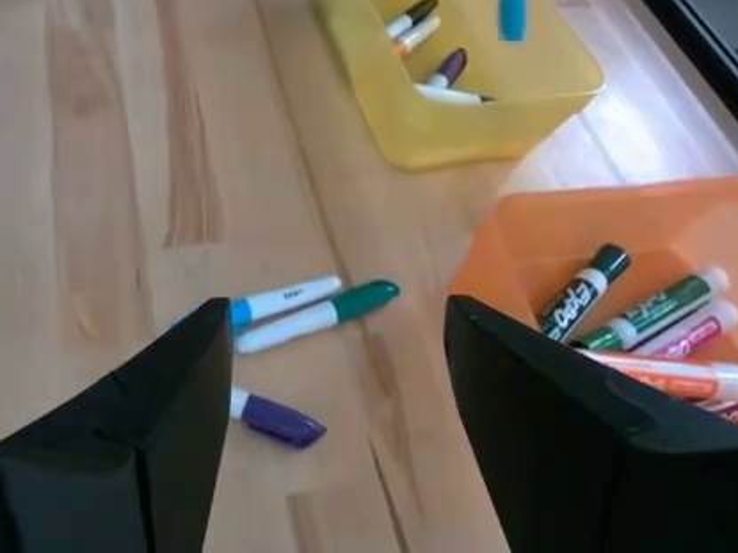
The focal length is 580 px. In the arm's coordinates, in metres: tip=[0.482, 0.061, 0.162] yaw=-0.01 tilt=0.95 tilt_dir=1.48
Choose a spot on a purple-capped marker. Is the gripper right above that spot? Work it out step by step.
Purple-capped marker: pixel (269, 418)
Where the gripper would land: (273, 486)
Error right in the image: about -0.003 m
Error up in the image: about 0.026 m
Image right, in the arm's axes = (cos(yaw), sin(yaw)) = (cos(-0.01), sin(-0.01)) = (1.000, -0.010)
Image up, in the arm's axes = (-sin(yaw), cos(yaw)) = (0.010, 1.000)
Move = error right * image right + error up * image up = -0.003 * (1.000, -0.010) + 0.026 * (0.010, 1.000) = (-0.003, 0.026) m
Goal = tip + move = (0.482, 0.061) + (-0.003, 0.026) = (0.479, 0.087) m
Length of the move = sqrt((-0.003)^2 + 0.026^2) = 0.026 m
Lined up (within 0.02 m)? 0.026 >= 0.02, so no
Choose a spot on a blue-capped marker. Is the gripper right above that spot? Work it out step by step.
Blue-capped marker: pixel (269, 303)
Where the gripper would land: (273, 486)
Error right in the image: about -0.005 m
Error up in the image: about 0.081 m
Image right, in the arm's axes = (cos(yaw), sin(yaw)) = (cos(-0.01), sin(-0.01)) = (1.000, -0.010)
Image up, in the arm's axes = (-sin(yaw), cos(yaw)) = (0.010, 1.000)
Move = error right * image right + error up * image up = -0.005 * (1.000, -0.010) + 0.081 * (0.010, 1.000) = (-0.004, 0.081) m
Goal = tip + move = (0.482, 0.061) + (-0.004, 0.081) = (0.478, 0.142) m
Length of the move = sqrt((-0.004)^2 + 0.081^2) = 0.081 m
Lined up (within 0.02 m)? 0.081 >= 0.02, so no
